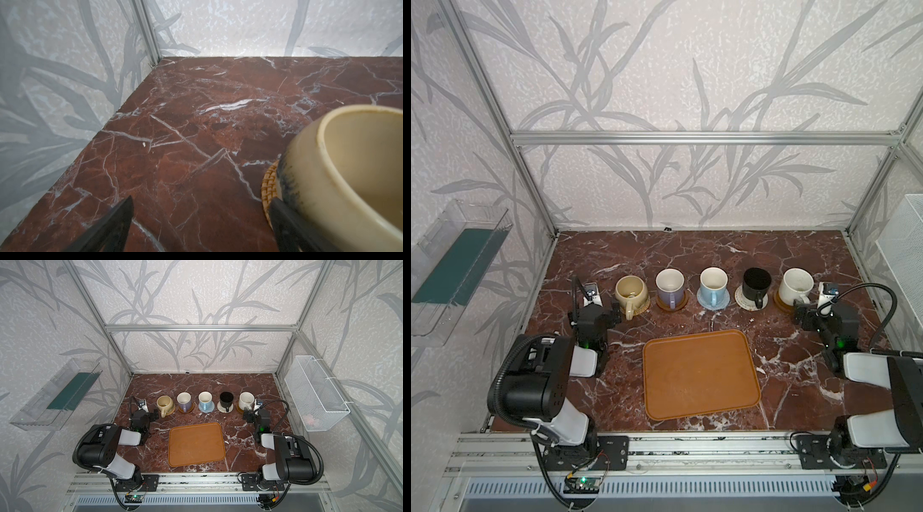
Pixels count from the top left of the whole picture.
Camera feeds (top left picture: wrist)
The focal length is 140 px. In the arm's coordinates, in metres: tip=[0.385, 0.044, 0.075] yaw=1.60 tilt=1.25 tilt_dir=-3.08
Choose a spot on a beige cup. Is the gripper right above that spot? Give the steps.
Beige cup: pixel (349, 174)
Spot straight below the gripper: (207, 230)
Gap right in the image ≈ 0.136 m
Gap up in the image ≈ 0.030 m
Image right, in the arm's axes = (cos(yaw), sin(yaw)) = (cos(1.60), sin(1.60)) = (-0.029, 1.000)
Image up, in the arm's axes = (-sin(yaw), cos(yaw)) = (-1.000, -0.029)
Move = gap right × image right + gap up × image up = 0.136 × (-0.029, 1.000) + 0.030 × (-1.000, -0.029) = (-0.034, 0.135) m
New position = tip + move = (0.385, 0.044) + (-0.034, 0.135) = (0.351, 0.179) m
Distance to move = √((-0.034)² + 0.135²) = 0.139 m
Lined up (within 0.02 m)? 0.139 ≥ 0.02, so no
